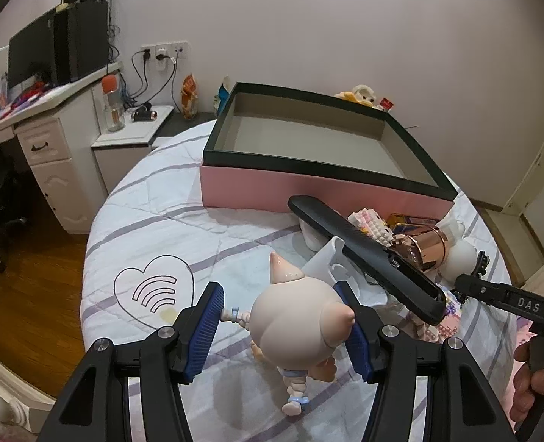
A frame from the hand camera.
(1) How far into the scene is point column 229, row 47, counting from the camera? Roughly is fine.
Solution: approximately 34in
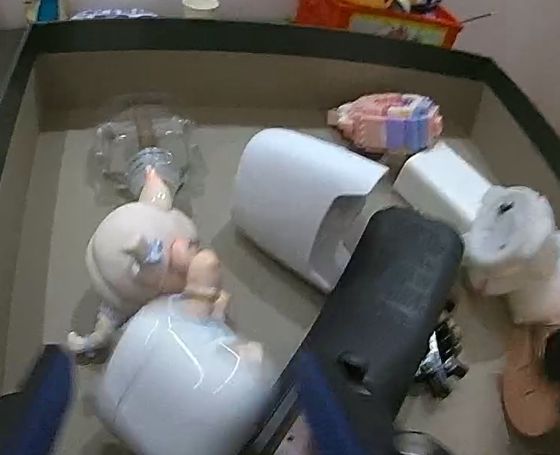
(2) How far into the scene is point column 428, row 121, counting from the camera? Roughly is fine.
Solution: approximately 9in
